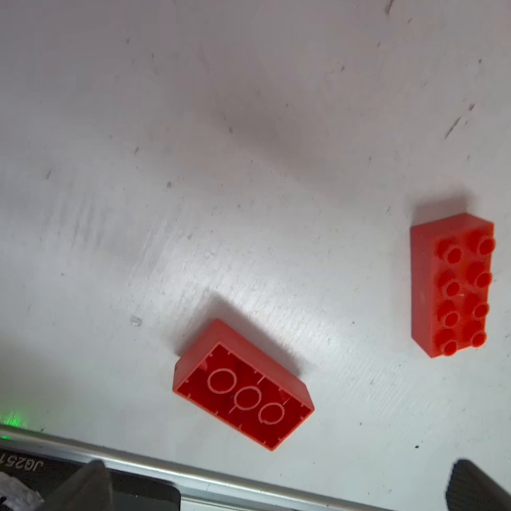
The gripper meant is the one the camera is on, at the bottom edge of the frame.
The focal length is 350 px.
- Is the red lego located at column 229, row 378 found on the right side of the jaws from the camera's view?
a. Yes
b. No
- b
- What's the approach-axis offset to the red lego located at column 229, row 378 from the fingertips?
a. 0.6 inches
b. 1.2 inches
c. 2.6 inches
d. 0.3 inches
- c
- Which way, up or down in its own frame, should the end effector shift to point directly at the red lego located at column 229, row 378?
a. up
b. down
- b
